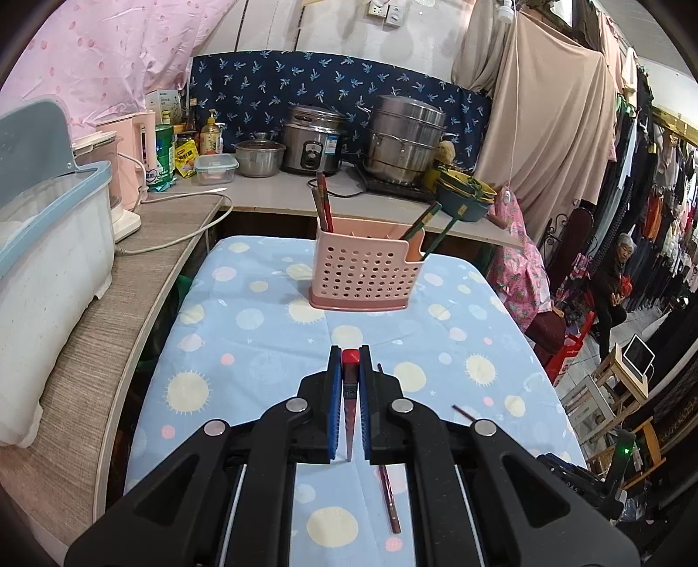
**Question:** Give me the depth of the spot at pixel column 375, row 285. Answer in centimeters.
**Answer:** Around 45.2cm.

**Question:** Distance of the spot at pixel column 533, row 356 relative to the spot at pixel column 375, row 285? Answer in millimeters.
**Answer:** Around 369mm.

